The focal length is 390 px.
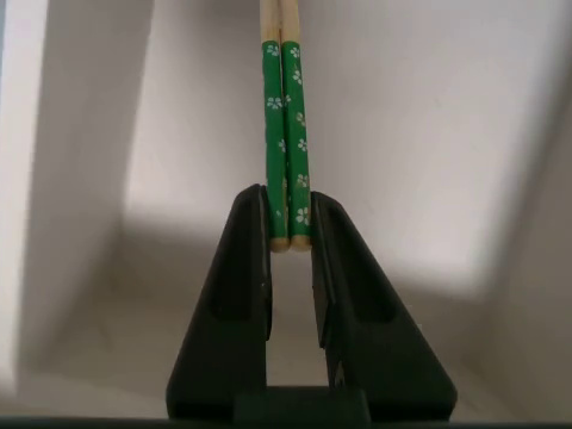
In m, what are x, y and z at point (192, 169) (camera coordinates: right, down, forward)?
(-0.077, -0.037, 0.317)

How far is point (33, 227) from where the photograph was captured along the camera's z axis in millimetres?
179

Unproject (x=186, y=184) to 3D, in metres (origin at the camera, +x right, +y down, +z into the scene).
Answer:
(-0.083, -0.025, 0.318)

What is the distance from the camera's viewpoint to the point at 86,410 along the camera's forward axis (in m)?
0.188

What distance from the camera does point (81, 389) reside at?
0.201m

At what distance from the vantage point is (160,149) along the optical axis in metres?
0.308

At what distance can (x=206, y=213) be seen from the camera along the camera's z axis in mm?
325

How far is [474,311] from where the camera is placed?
35.4 centimetres

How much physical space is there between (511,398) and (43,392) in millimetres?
320

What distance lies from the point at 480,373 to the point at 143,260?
303 mm

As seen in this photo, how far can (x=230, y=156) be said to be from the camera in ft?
1.042

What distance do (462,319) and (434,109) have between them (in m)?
0.186

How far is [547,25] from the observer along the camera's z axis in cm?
31.7

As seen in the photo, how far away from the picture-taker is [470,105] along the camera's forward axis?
32.5cm

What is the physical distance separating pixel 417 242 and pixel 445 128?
0.098 metres

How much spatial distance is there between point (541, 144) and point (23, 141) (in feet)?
1.191

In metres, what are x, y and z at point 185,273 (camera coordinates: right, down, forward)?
(-0.087, 0.051, 0.329)

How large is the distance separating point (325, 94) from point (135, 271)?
215 millimetres
